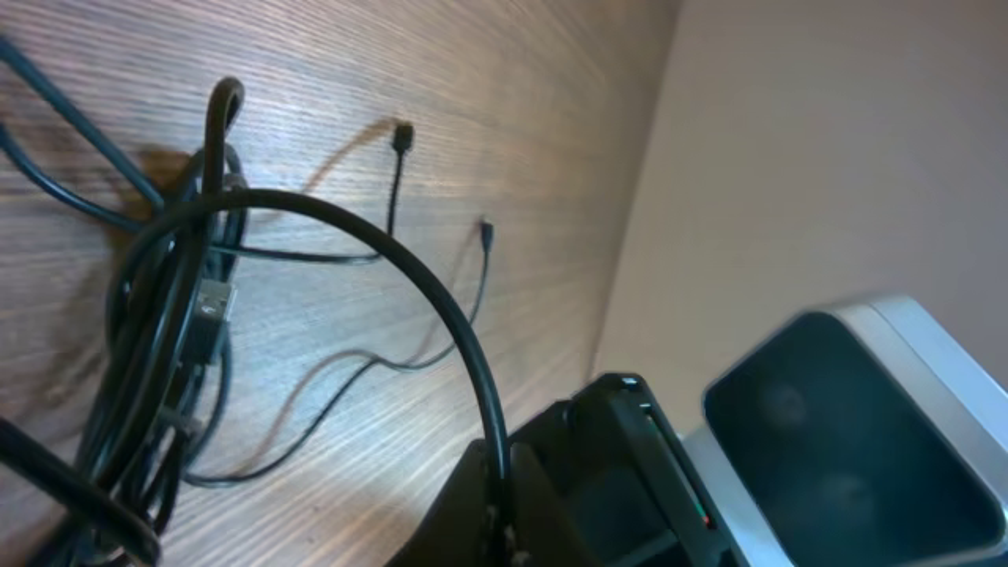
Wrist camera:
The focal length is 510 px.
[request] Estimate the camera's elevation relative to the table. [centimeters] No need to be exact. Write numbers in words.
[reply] Eighteen centimetres.
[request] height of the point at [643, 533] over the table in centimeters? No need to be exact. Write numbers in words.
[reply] Eighteen centimetres.
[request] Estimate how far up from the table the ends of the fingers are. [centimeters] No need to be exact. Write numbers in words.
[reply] Fifteen centimetres.
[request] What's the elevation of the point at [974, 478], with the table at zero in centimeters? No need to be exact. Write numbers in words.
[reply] Twenty-two centimetres.
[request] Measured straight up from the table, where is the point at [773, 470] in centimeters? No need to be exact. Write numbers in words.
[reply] Twenty centimetres.
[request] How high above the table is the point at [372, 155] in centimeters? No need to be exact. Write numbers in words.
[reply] Zero centimetres.
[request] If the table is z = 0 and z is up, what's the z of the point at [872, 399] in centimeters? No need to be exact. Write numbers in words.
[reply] Twenty-one centimetres.
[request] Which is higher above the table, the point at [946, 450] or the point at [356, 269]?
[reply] The point at [946, 450].
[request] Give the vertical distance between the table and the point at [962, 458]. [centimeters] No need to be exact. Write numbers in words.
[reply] Twenty-two centimetres.
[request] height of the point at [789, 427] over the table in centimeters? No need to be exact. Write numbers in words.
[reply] Twenty centimetres.
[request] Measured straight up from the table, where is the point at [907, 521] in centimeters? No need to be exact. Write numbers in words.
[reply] Twenty-two centimetres.
